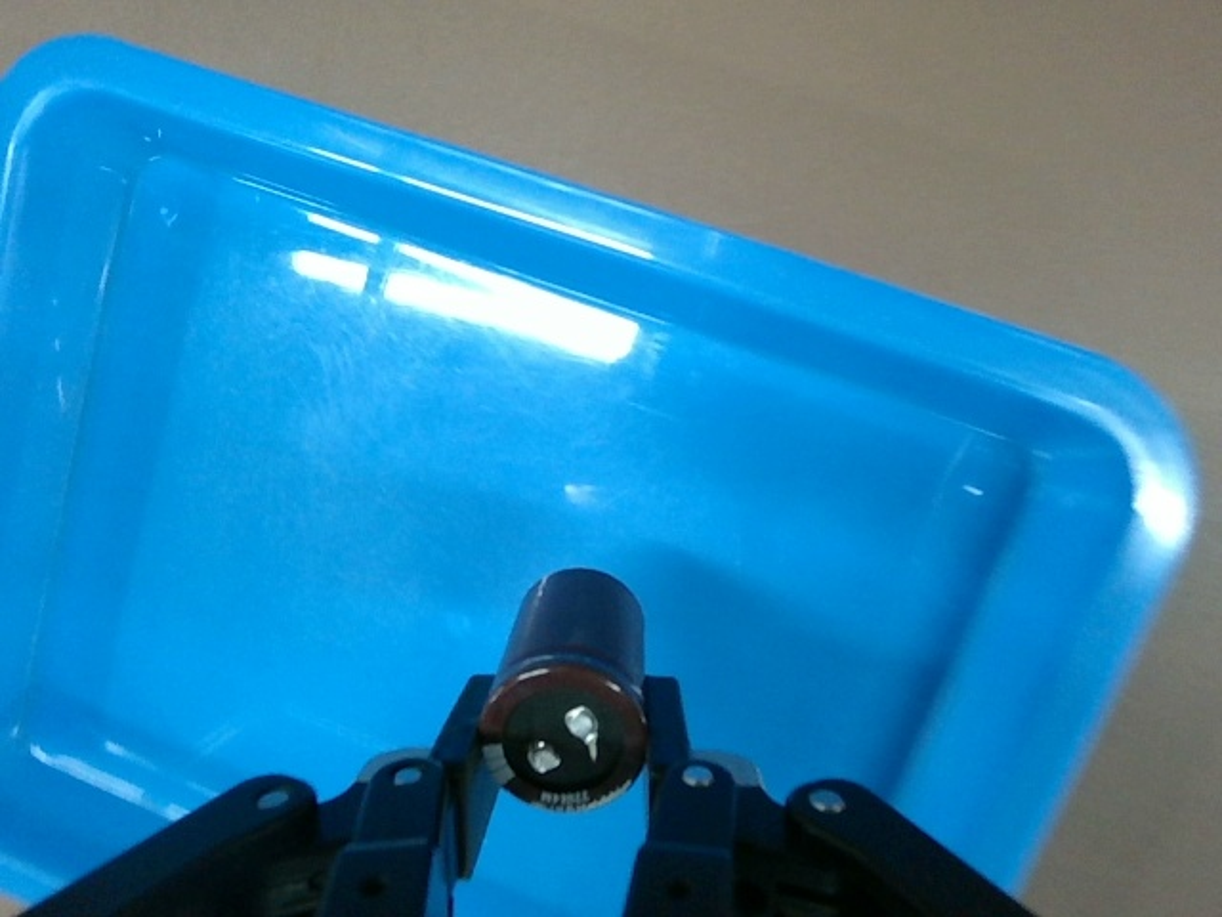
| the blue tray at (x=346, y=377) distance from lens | 22.3 cm |
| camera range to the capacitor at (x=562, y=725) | 13.0 cm |
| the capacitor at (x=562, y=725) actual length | 4.9 cm |
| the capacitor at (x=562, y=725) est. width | 2.6 cm |
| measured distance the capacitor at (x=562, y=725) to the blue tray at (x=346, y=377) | 13.9 cm |
